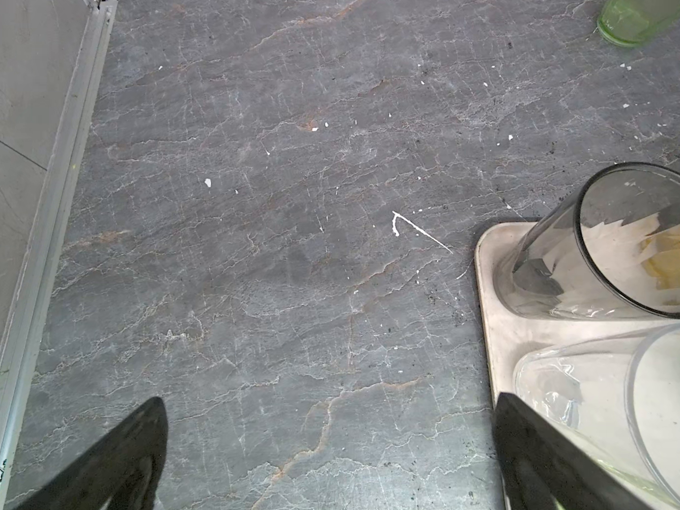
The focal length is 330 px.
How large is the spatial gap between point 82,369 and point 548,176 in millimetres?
491

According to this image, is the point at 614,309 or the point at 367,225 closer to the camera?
the point at 614,309

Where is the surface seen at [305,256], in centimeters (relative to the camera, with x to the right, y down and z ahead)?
(-3.5, 0.0, 32.9)

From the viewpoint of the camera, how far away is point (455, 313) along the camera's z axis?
12.37 inches

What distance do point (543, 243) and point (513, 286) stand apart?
0.07 metres

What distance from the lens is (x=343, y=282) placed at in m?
0.32

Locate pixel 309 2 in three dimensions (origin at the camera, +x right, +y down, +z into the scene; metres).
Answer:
(-0.040, -0.311, 0.412)

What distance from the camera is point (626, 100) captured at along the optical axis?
14.50 inches

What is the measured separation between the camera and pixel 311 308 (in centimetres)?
31.7

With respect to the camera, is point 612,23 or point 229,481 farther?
point 612,23

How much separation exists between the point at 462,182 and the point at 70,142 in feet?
1.53

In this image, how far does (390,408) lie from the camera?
0.30m

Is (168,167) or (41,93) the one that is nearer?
(168,167)

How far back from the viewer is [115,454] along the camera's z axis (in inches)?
3.01

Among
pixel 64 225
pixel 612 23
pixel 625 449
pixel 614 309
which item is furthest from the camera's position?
pixel 612 23

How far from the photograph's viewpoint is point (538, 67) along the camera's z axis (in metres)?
0.38

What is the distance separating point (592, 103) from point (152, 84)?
516mm

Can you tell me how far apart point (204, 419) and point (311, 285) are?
14.3cm

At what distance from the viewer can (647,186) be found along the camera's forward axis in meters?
0.20

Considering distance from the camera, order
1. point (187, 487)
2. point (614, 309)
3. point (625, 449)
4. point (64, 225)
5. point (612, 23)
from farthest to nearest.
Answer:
point (612, 23), point (64, 225), point (187, 487), point (614, 309), point (625, 449)

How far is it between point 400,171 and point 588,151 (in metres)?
0.20

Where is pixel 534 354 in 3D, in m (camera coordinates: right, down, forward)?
(0.169, 0.080, 0.299)

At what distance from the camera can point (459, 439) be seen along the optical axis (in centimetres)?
29.0
